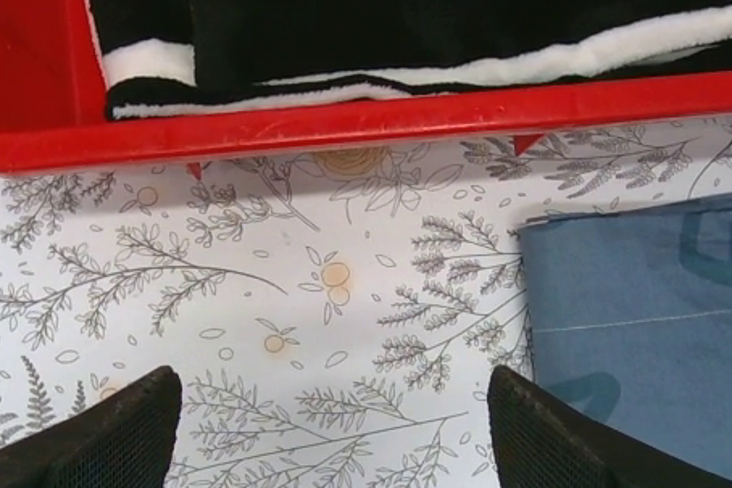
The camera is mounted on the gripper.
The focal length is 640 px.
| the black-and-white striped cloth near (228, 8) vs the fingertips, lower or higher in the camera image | higher |
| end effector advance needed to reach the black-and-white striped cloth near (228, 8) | 0.17 meters |
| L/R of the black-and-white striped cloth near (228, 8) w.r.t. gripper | left |
